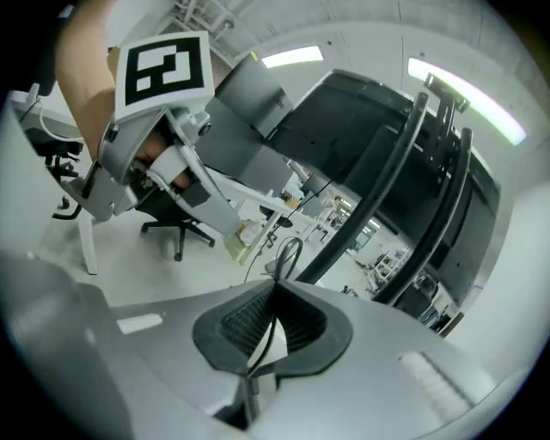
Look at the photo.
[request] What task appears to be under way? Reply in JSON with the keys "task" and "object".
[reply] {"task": "holding or handling a cable with the gripper", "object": "thin dark cable"}
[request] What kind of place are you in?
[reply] It looks like an indoor lab or office workspace with desks, a swivel chair and ceiling lights.
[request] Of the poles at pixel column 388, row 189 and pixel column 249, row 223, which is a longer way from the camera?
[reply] Pixel column 249, row 223
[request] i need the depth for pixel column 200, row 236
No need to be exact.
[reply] 115 cm
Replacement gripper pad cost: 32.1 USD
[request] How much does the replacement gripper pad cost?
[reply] The replacement gripper pad costs 32.1 USD.
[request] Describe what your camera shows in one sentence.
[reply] A fisheye view shows dark gripper fingers closed around a thin dark cable, with a person's hand in a second grey device bearing a black-and-white square marker, and a large black screen-like panel and two dark bars against a bright room.
